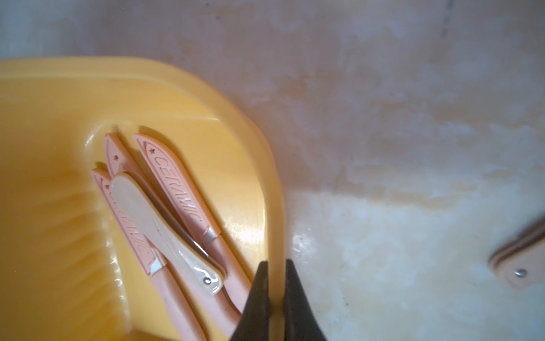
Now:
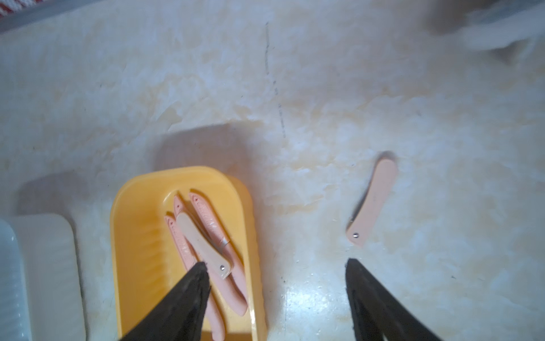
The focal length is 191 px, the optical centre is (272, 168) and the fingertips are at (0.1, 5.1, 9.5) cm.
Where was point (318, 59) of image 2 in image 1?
out of view
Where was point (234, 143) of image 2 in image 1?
[313, 23]
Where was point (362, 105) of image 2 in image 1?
out of view
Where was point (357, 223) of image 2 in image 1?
[533, 255]
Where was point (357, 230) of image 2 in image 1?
[527, 266]
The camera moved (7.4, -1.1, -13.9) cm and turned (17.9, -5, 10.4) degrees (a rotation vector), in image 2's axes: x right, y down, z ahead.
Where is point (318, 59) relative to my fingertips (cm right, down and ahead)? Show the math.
Same point in image 1: out of view, so can't triangulate
Estimated depth ≈ 24.5 cm
Right of the camera ≈ 5.9 cm
Down from the camera ≈ -13.0 cm
Offset = (right, down, depth) − fingertips = (5.9, -13.0, 24.5) − (0.1, 5.1, 9.5) = (5.8, -18.1, 15.0) cm
Would the fingertips close on that exact spot? no
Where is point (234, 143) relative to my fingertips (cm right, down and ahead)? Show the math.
Same point in image 1: (313, 23)
Lens distortion: small
With the camera's turn undone = (313, 23) rotated by (-17.9, 5, -10.4) degrees = (304, 94)
Disparity in x = 304 − 234 = 70 px
Pixels from centre = 304 − 272 = 32 px
Depth = (focal length × move right − pixels from centre × move ahead) / disparity = (191 × 7.4 − 32 × (-13.9)) / 70 = (1413.4 − (-444.8)) / 70 = 1858.2 / 70 = 26.5 cm
Right of the camera ≈ -5.3 cm
Down from the camera ≈ -3.2 cm
Offset = (right, down, depth) − fingertips = (-5.3, -3.2, 26.5) − (0.1, 5.1, 9.5) = (-5.4, -8.3, 17.0) cm
Would the fingertips close on that exact spot? no
